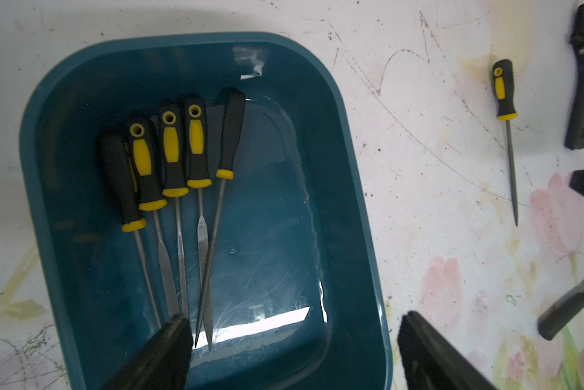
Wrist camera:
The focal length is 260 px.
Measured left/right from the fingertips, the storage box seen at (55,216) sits 115 mm left.
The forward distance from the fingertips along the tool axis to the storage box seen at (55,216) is 42 mm.
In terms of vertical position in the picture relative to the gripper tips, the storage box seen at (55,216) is further up.
